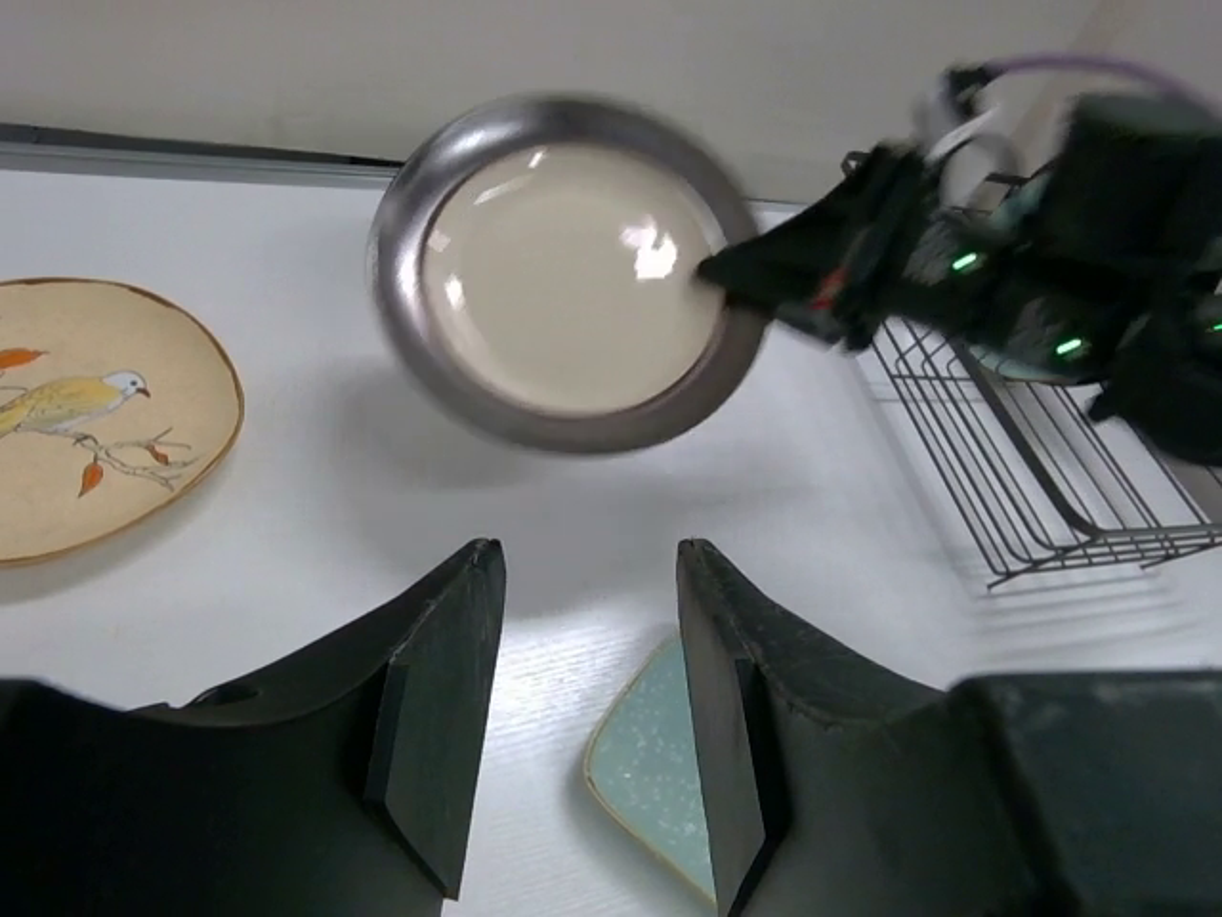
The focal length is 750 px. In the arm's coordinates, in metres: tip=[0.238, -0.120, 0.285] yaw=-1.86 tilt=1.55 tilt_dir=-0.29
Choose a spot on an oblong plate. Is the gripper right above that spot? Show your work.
Oblong plate: at (503, 128)
Where the gripper would land: (451, 843)
Gap right in the picture ≈ -0.032 m (as if seen from straight overhead; perspective puts the point's pixel right of the landing spot)
Gap up in the picture ≈ 0.328 m
Picture right, in the arm's axes = (cos(yaw), sin(yaw)) = (cos(-1.86), sin(-1.86)) = (-0.285, -0.958)
Picture up, in the arm's axes = (-sin(yaw), cos(yaw)) = (0.958, -0.285)
Move = gap right × picture right + gap up × picture up = -0.032 × (-0.285, -0.958) + 0.328 × (0.958, -0.285) = (0.323, -0.063) m
Target = tip + move = (0.238, -0.120) + (0.323, -0.063) = (0.561, -0.183) m
Length of the move = √(0.323² + (-0.063)²) = 0.329 m
Lined up (within 0.02 m)? 0.329 ≥ 0.02, so no
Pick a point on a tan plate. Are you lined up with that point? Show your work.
Tan plate: at (121, 392)
Where the gripper would land: (451, 843)
Gap right in the picture ≈ -0.225 m
Gap up in the picture ≈ 0.227 m
Picture right, in the arm's axes = (cos(yaw), sin(yaw)) = (cos(-1.86), sin(-1.86)) = (-0.285, -0.958)
Picture up, in the arm's axes = (-sin(yaw), cos(yaw)) = (0.958, -0.285)
Move = gap right × picture right + gap up × picture up = -0.225 × (-0.285, -0.958) + 0.227 × (0.958, -0.285) = (0.282, 0.151) m
Target = tip + move = (0.238, -0.120) + (0.282, 0.151) = (0.520, 0.031) m
Length of the move = √(0.282² + 0.151²) = 0.320 m
Lined up (within 0.02 m)? 0.320 ≥ 0.02, so no
